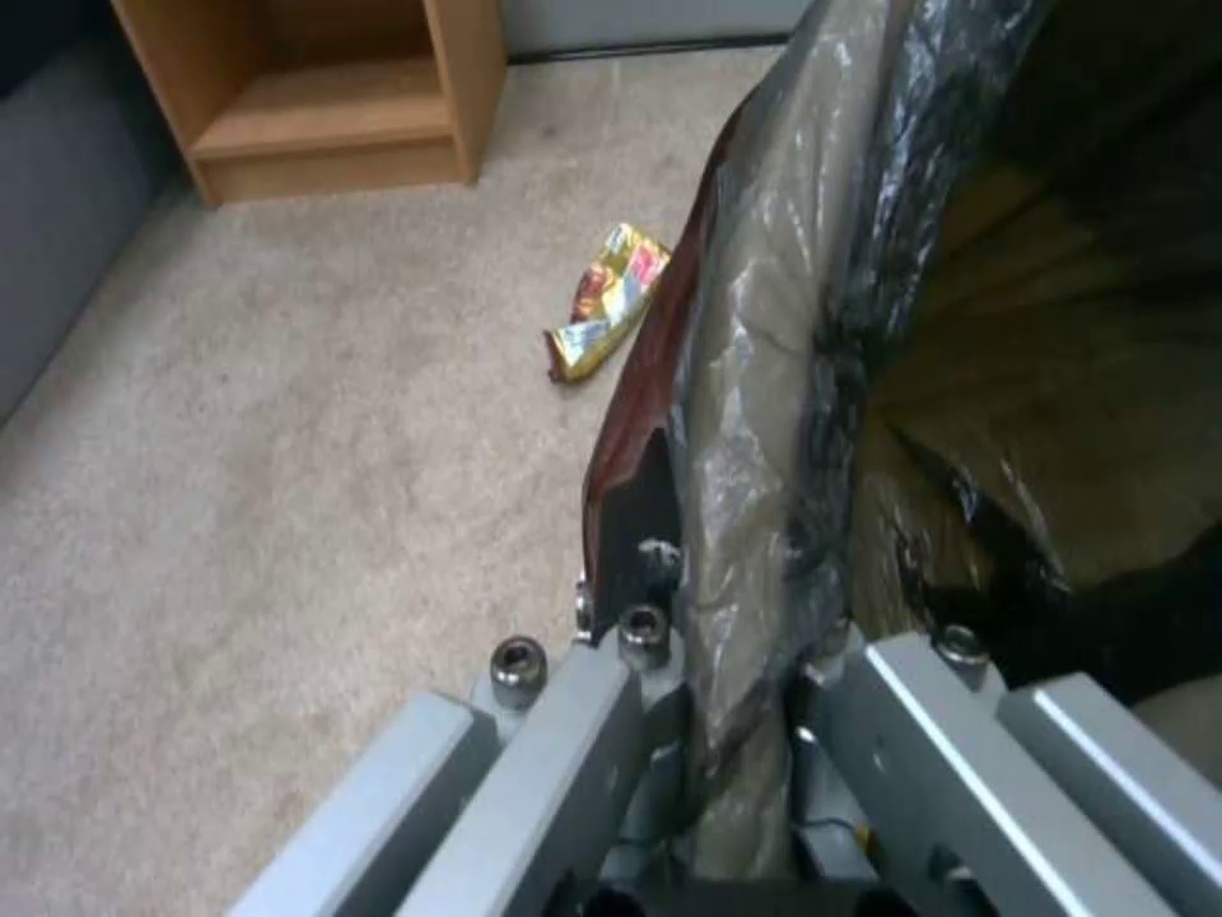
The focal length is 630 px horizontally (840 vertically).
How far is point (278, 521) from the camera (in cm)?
56.4
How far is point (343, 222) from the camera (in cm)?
83.7
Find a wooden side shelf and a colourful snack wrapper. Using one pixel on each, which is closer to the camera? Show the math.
Wooden side shelf: at (318, 115), depth ≈ 86.7 cm
Colourful snack wrapper: at (609, 303), depth ≈ 66.0 cm
Compare the depths: 66.0 < 86.7
Closer to the camera: colourful snack wrapper
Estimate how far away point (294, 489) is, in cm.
58.4
